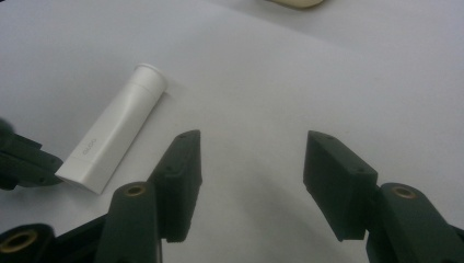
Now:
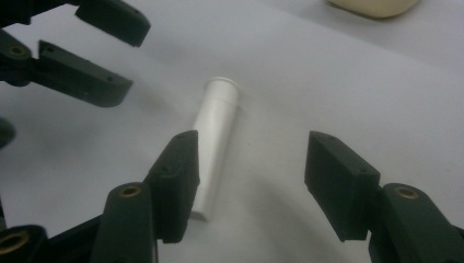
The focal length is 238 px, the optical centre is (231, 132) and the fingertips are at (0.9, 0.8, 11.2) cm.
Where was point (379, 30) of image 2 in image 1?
[303, 19]
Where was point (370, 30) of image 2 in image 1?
[295, 19]
